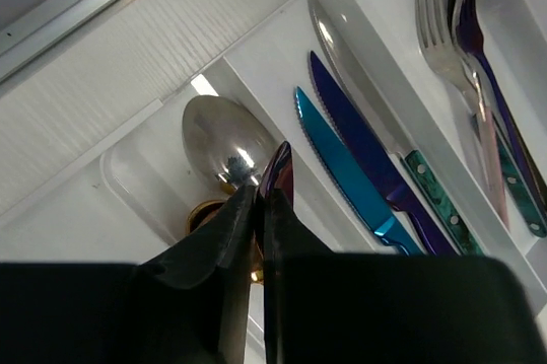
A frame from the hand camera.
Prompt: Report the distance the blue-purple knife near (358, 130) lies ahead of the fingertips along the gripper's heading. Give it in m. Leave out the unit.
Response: 0.085

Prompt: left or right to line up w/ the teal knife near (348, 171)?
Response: right

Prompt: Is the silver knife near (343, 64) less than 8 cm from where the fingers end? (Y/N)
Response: N

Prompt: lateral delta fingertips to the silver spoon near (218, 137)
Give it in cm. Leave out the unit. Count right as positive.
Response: -2.4

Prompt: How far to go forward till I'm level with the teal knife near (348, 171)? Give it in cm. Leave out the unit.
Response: 6.5

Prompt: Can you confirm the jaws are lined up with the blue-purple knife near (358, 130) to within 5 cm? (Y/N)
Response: N

